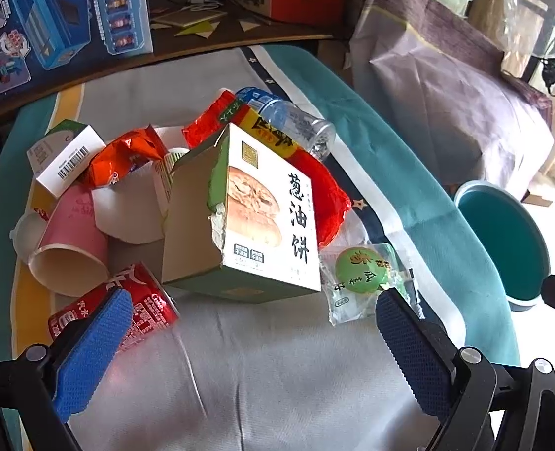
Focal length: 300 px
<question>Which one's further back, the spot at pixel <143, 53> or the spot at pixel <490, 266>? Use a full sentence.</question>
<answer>Ranking the spot at pixel <143, 53> and the spot at pixel <490, 266> by depth, the farther comes out as the spot at pixel <143, 53>.</answer>
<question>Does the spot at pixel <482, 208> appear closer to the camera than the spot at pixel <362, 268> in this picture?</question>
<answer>No.</answer>
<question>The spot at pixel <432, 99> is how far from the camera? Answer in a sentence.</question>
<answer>The camera's distance to the spot at pixel <432, 99> comes out to 0.513 m.</answer>
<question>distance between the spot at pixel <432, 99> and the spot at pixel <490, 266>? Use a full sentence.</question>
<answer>The actual distance between the spot at pixel <432, 99> and the spot at pixel <490, 266> is close to 0.381 m.</answer>
